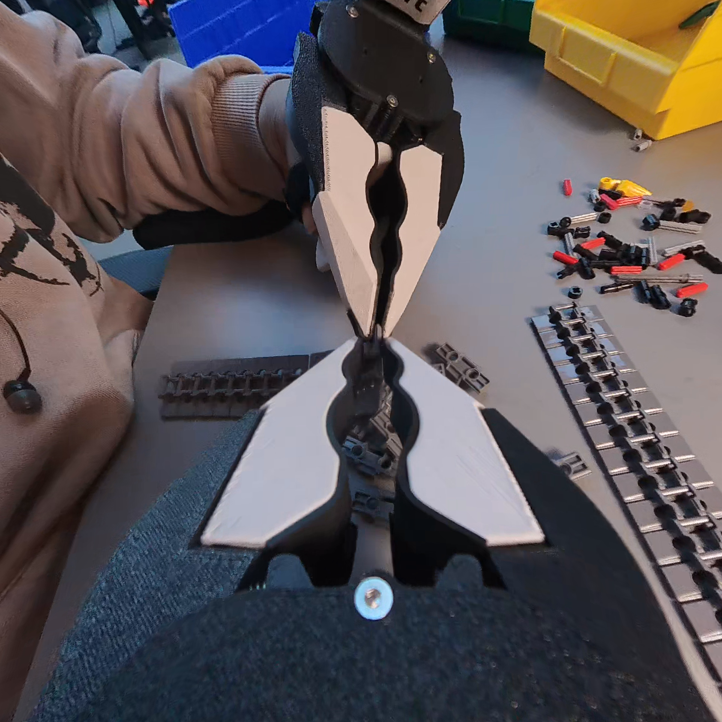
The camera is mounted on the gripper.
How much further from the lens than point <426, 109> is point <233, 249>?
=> 0.138 meters
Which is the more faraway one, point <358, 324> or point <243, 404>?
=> point <243, 404>
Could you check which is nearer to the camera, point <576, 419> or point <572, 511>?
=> point <572, 511>
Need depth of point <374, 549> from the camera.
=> 0.154 meters
